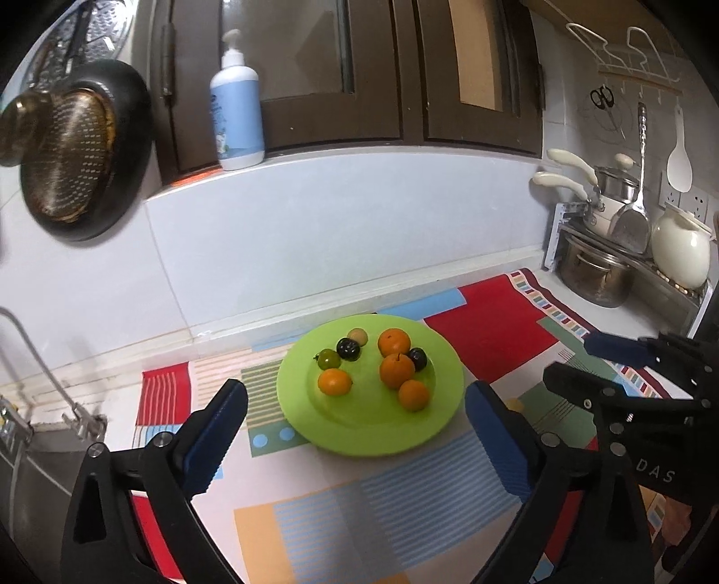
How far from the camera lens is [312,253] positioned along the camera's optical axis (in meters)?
0.35

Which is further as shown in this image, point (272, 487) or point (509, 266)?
point (509, 266)

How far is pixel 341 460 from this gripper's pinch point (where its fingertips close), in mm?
159

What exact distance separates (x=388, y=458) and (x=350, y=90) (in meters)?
0.47

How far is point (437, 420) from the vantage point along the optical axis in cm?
25.0

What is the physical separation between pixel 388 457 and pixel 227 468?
6.52 inches

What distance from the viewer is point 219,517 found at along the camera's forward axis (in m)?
0.18

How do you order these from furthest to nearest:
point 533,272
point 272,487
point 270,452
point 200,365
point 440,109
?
point 533,272 > point 440,109 > point 200,365 > point 270,452 > point 272,487

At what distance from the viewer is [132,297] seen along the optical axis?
0.28 m

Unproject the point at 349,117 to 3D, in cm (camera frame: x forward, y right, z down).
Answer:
(33.1, -1.0, -27.0)

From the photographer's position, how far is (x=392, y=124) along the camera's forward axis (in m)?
0.35

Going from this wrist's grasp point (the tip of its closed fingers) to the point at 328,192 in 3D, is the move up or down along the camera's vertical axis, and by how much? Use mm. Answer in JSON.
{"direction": "up", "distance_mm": 172}

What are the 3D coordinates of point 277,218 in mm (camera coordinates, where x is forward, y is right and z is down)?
(310, -94, -104)

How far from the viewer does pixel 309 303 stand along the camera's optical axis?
38.4 cm

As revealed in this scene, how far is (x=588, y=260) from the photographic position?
0.39 meters

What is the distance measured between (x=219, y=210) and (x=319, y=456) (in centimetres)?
28.8

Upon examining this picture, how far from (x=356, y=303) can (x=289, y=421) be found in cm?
19.9

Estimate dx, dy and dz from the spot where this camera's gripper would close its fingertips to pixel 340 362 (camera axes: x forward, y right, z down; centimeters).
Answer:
(20.3, -1.9, 3.6)

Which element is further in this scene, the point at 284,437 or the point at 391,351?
the point at 391,351

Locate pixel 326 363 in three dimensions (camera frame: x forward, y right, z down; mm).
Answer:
(323, -35, 70)

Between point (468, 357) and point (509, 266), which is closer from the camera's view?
point (468, 357)

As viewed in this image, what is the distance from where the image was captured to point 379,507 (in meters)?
0.19

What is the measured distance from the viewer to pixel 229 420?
0.290ft

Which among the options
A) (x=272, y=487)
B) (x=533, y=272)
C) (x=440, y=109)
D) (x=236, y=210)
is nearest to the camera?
(x=272, y=487)

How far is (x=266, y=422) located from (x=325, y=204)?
267 mm

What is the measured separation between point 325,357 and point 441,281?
0.761 feet

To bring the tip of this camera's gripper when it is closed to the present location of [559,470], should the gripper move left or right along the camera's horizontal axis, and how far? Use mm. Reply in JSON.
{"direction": "right", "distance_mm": 55}
